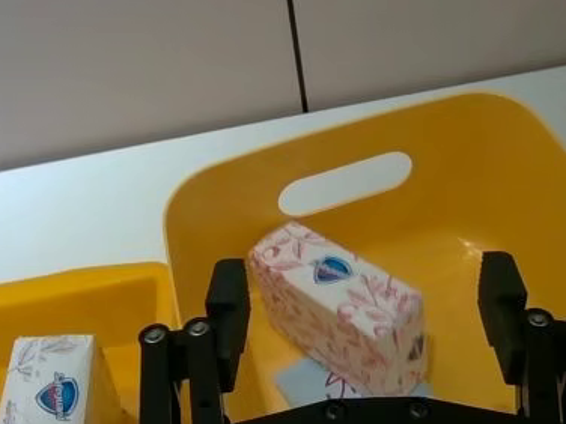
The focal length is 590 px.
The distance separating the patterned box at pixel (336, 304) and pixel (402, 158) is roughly 19.6 cm.
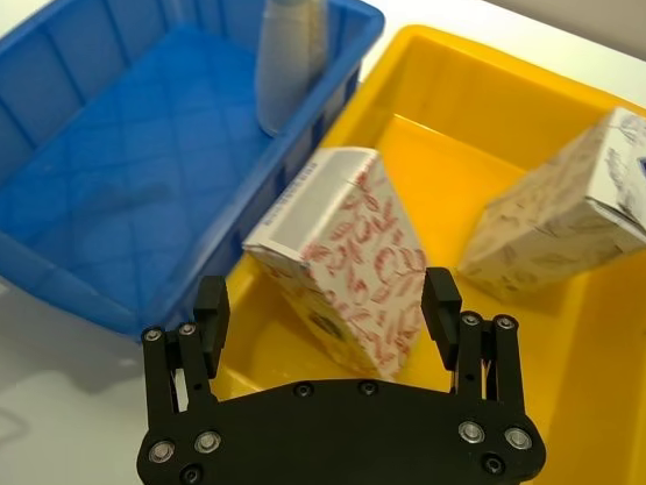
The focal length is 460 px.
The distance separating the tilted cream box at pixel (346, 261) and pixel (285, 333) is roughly 8.7 cm.
